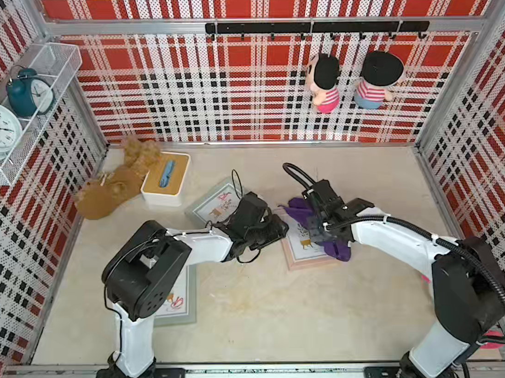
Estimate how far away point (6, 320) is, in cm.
78.5
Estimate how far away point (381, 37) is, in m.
0.97
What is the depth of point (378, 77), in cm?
96.1
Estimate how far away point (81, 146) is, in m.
1.15
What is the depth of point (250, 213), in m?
0.76
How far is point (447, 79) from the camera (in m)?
1.07
